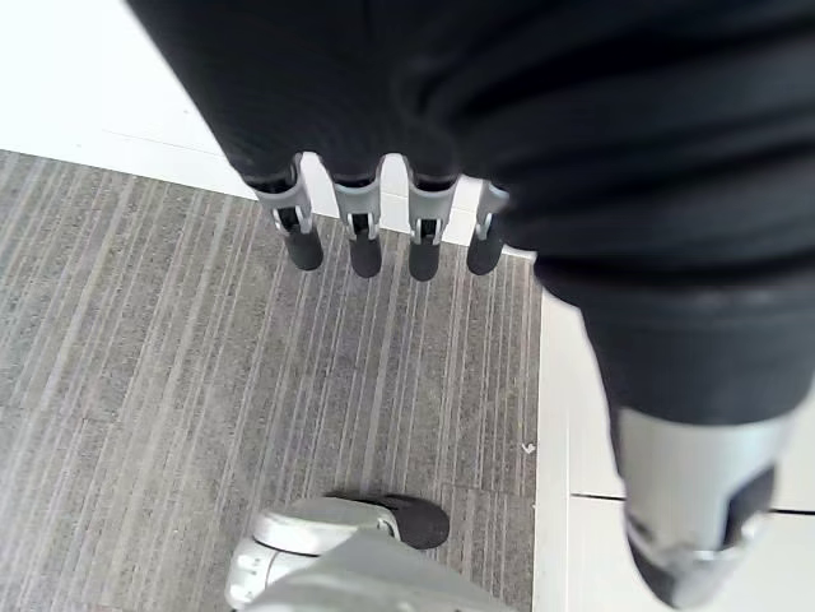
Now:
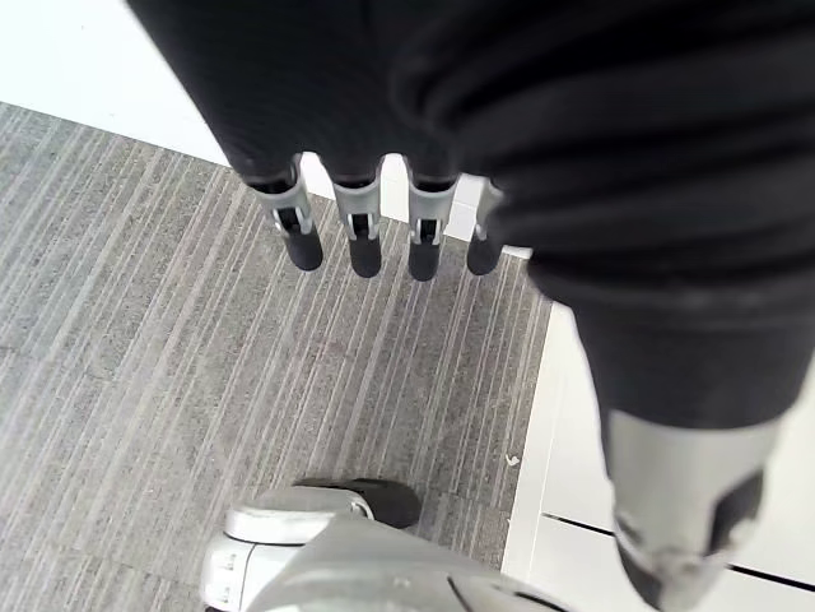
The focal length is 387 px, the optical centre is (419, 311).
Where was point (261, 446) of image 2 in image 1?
[284, 469]
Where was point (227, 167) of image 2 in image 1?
[207, 188]
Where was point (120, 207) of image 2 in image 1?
[97, 240]
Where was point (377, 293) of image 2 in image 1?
[377, 303]
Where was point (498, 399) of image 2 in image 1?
[507, 392]
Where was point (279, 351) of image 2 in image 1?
[288, 370]
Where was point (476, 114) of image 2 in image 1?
on the gripper
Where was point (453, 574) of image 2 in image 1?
moved
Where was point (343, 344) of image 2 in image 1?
[350, 356]
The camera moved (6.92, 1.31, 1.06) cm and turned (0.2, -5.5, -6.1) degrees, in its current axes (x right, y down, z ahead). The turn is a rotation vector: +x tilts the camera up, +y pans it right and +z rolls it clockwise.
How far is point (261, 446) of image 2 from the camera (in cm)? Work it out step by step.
Match in image 1: (284, 469)
Lens distortion: small
With the camera's turn undone = (284, 469) rotated by (-0.2, 5.5, 6.1) degrees = (309, 453)
Shift in x = 309 - 261 = 48 px
Pixels from centre = 309 - 419 = -110 px
Depth = (focal length · move right - pixels from centre · move ahead) / shift = (387 · 6.92 - (-110) · 1.06) / 48 = (2678.04 - (-116.6)) / 48 = 2794.64 / 48 = 58.2 cm
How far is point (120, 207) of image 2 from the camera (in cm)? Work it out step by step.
Match in image 1: (97, 240)
Lens distortion: small
With the camera's turn undone = (97, 240) rotated by (-0.2, 5.5, 6.1) degrees = (164, 217)
Shift in x = 164 - 120 = 44 px
Pixels from centre = 164 - 419 = -255 px
Depth = (focal length · move right - pixels from centre · move ahead) / shift = (387 · 6.92 - (-255) · 1.06) / 44 = (2678.04 - (-270.3)) / 44 = 2948.34 / 44 = 67.0 cm
